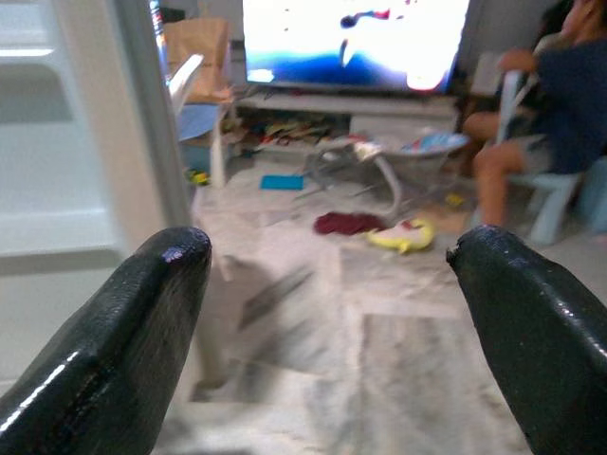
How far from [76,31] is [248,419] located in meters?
0.855

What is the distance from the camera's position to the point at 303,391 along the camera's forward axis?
96.8 centimetres

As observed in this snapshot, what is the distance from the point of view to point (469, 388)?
3.233ft

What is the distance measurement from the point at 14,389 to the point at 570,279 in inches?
3.88

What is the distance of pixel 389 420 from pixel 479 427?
21.2 centimetres

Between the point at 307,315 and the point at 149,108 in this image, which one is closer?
the point at 149,108

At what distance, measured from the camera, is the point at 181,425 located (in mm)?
891

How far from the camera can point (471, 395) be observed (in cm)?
96.8

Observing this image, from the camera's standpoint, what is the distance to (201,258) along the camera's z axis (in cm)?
9.6

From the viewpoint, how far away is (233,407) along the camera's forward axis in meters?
0.930

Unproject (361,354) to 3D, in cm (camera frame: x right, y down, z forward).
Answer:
(16.3, 36.8, 106.4)

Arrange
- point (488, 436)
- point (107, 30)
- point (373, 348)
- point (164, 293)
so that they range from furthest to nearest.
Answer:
point (373, 348), point (488, 436), point (107, 30), point (164, 293)

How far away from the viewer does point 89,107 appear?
1.258ft

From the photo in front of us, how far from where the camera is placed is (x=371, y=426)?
35.51 inches

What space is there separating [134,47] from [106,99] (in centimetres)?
5.9

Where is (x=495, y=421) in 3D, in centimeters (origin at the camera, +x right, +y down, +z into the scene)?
(46.3, 47.7, 91.4)

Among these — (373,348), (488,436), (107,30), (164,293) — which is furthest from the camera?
(373,348)

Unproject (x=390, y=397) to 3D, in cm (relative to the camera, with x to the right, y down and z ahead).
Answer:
(21.9, 44.0, 95.9)

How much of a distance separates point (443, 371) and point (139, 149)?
3.129 ft

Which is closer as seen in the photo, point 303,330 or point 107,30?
point 107,30

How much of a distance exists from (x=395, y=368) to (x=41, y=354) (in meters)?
1.080

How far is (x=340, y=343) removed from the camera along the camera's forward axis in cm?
109.6

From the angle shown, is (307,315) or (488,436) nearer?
(488,436)
